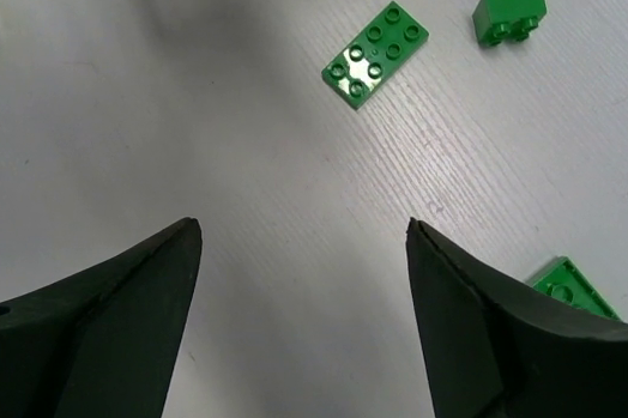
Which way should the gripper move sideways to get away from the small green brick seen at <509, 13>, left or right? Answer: left
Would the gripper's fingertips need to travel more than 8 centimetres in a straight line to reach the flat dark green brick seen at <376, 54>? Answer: yes
